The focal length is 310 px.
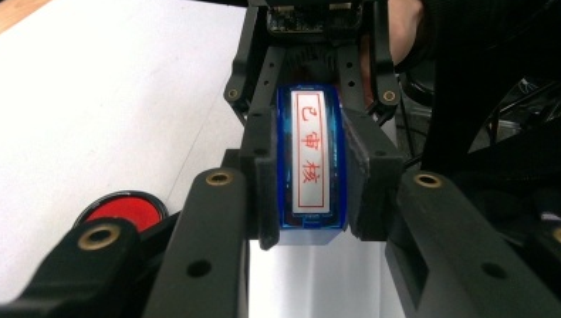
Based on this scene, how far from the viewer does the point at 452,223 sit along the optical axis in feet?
0.205

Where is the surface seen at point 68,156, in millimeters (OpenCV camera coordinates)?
(-191, -2, 280)

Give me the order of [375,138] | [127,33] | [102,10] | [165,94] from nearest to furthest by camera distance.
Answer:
[375,138], [165,94], [127,33], [102,10]

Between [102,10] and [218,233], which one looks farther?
[102,10]

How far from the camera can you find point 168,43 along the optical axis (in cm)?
41.0

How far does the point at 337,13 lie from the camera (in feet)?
0.523

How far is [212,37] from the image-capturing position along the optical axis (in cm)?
42.6

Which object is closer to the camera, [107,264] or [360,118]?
[107,264]

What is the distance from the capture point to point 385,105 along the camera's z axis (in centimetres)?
14.7

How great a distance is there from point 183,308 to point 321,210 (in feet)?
0.169

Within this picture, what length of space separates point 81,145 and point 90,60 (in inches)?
5.71

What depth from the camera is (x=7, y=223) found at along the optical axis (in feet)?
0.772

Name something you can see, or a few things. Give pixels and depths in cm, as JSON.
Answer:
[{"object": "blue stamp", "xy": [310, 159], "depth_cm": 8.8}]

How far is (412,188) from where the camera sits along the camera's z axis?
75 millimetres

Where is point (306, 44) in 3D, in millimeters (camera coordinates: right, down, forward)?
(14, -62, 168)

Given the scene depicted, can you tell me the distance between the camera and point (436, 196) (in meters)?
0.071

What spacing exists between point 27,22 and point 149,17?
15.7 cm

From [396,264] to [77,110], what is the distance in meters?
0.348
